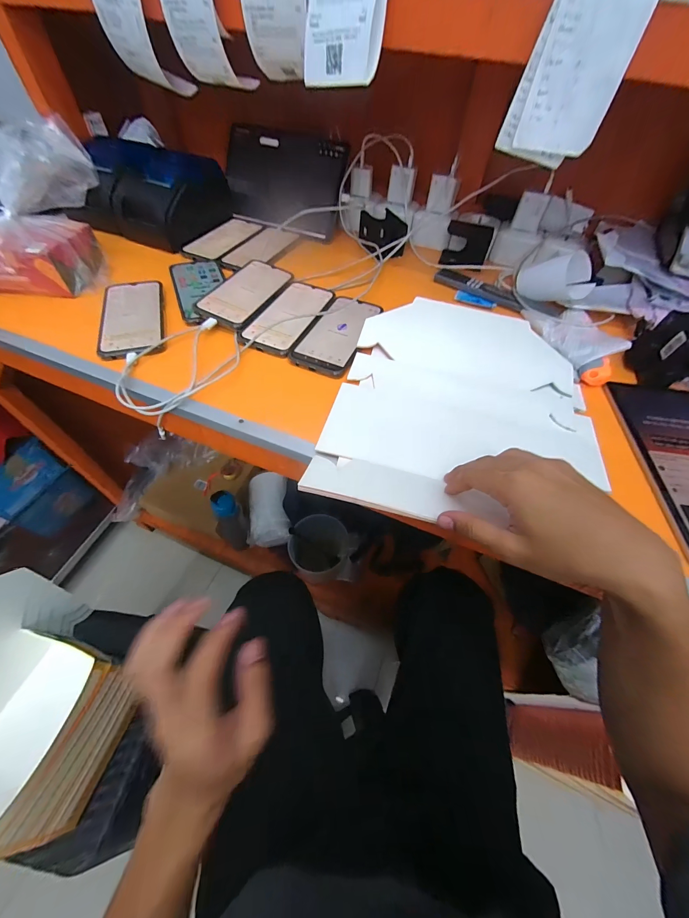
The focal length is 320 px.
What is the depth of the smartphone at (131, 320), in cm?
45.3
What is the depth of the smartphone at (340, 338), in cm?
45.7
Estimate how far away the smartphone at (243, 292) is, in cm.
49.6
